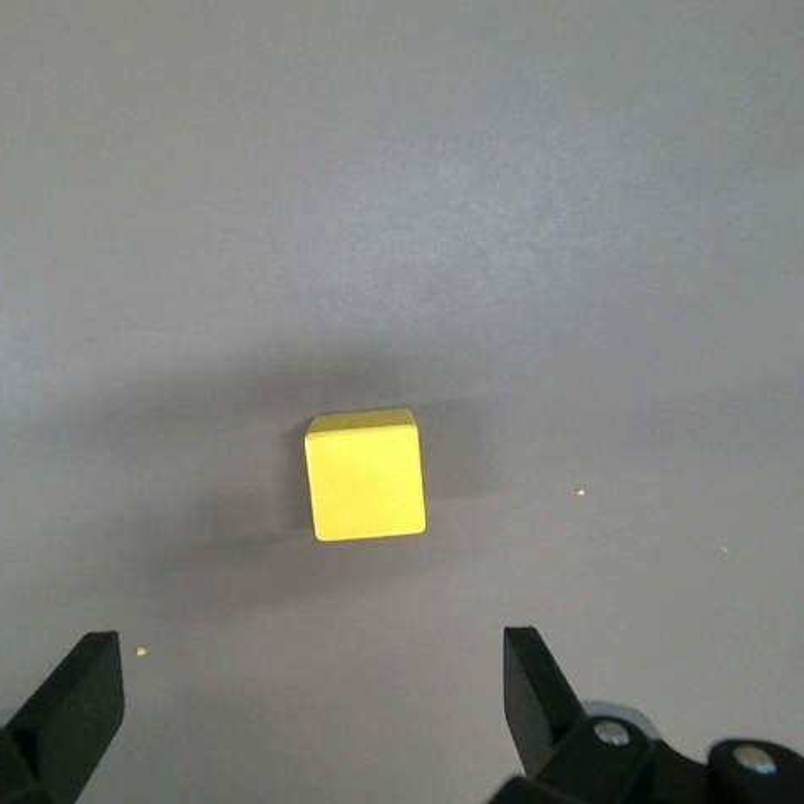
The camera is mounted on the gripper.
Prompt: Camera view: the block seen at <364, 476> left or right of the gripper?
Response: right

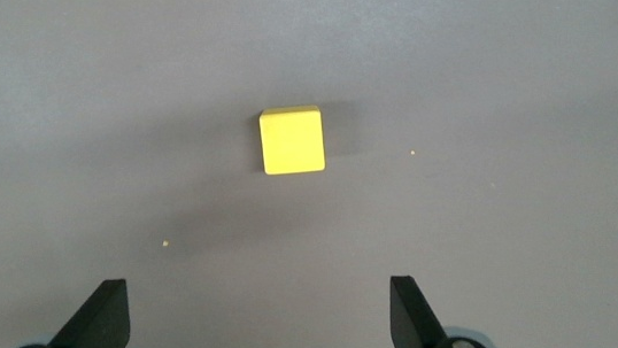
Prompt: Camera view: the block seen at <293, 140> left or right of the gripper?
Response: right

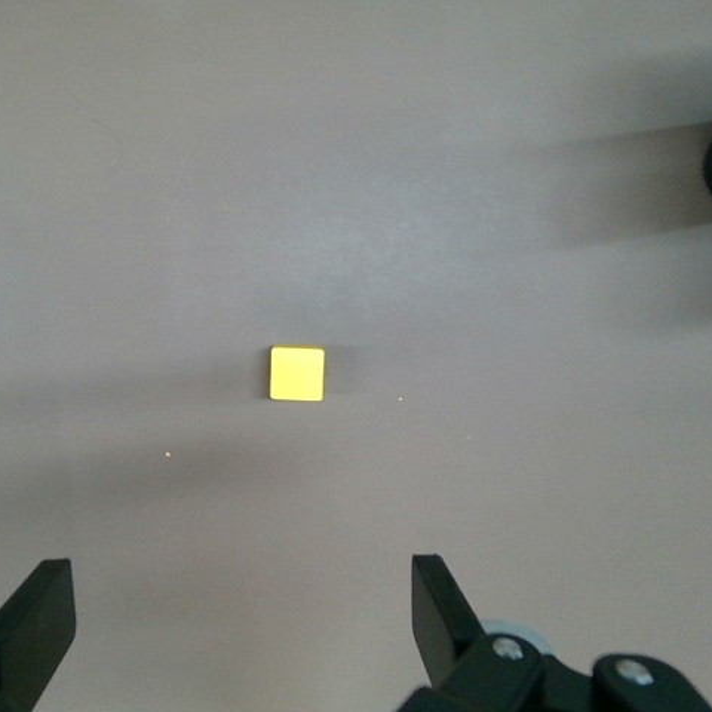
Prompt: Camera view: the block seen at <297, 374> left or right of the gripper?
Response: right

